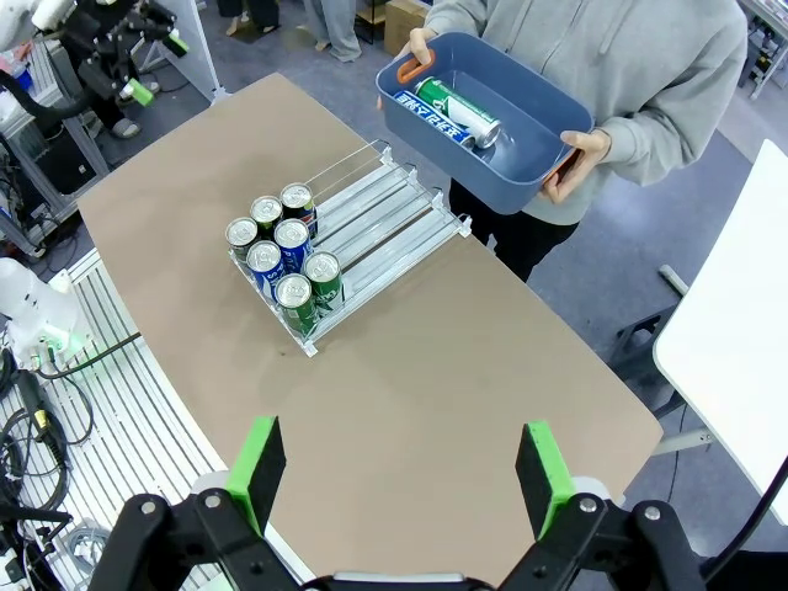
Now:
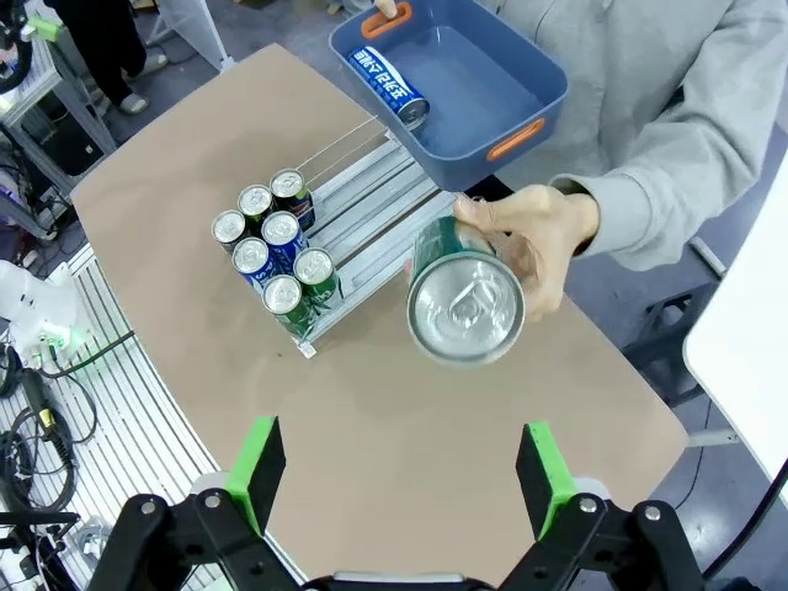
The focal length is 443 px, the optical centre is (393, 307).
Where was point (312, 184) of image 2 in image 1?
[316, 199]
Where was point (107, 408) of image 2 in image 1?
[104, 410]
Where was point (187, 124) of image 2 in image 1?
[194, 143]
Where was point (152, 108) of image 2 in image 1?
[143, 134]
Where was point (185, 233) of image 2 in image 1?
[192, 242]
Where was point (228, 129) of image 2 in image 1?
[234, 149]
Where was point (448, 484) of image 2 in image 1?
[443, 473]
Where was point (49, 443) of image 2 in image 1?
[42, 445]
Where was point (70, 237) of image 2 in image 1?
[58, 255]
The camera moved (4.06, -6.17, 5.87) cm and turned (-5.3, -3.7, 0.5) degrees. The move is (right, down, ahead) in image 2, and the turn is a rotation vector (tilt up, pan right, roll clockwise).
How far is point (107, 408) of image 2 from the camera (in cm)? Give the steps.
In image 1: (104, 410)
Lens distortion: too large to triangulate
Depth by eye ≈ 77.3 cm
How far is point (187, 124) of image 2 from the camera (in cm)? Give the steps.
In image 1: (194, 143)
Lens distortion: too large to triangulate
Depth by eye ≈ 81.8 cm
